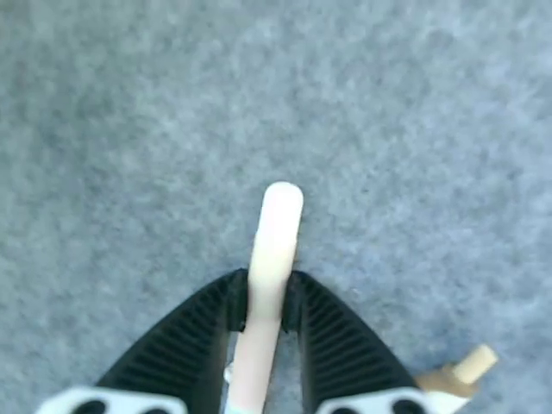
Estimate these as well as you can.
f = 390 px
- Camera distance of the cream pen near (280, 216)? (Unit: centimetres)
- 11.3 cm
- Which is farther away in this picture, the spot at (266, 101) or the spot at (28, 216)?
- the spot at (28, 216)
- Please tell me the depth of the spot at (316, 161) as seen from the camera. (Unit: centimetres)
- 11.1 cm
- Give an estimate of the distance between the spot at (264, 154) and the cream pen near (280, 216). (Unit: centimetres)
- 1.9 cm
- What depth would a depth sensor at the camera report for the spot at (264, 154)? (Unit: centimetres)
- 11.4 cm
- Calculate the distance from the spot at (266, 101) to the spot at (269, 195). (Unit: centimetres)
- 2.7 cm
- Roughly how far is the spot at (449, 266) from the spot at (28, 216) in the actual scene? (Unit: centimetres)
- 14.1 cm
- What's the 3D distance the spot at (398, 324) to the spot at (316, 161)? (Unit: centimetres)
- 5.5 cm
